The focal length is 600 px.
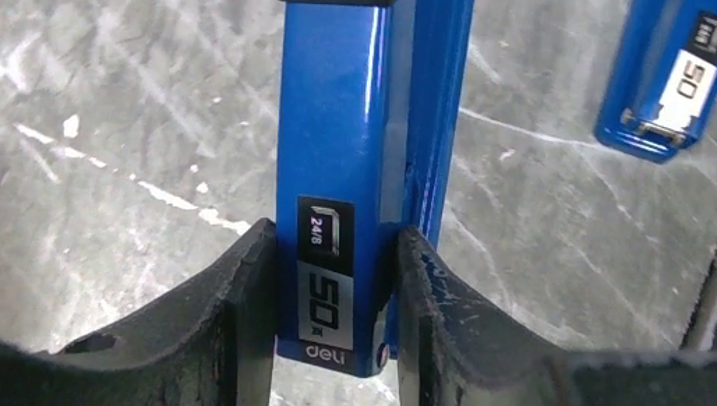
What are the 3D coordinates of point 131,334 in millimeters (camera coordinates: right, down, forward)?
(-30, 17, 81)

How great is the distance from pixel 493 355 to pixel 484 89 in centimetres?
18.2

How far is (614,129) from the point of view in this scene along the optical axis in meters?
0.229

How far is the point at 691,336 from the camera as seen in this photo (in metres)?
0.232

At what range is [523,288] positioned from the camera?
0.234m

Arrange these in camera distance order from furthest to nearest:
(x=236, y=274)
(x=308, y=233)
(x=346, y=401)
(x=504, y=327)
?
(x=346, y=401) → (x=308, y=233) → (x=236, y=274) → (x=504, y=327)

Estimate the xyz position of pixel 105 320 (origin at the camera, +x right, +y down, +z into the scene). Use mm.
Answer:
(-98, 45, 237)

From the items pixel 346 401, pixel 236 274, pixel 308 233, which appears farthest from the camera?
pixel 346 401

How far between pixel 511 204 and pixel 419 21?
4.40 inches

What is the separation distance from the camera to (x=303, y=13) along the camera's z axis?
11.8 centimetres

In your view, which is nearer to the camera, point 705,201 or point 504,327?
point 504,327

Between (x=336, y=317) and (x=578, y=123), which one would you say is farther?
(x=578, y=123)

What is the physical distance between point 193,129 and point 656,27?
7.19 inches

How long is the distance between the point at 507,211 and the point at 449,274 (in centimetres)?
13.5

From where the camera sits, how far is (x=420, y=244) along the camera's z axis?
4.91 inches

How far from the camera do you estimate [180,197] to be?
240 mm

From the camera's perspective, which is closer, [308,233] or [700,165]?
[308,233]

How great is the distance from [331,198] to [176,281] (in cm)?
13.4

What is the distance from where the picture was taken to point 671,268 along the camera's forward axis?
23.4 centimetres

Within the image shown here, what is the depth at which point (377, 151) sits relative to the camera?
12.1 cm

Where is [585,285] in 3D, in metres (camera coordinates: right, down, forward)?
(0.088, 0.032, 0.234)

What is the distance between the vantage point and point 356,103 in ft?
0.390
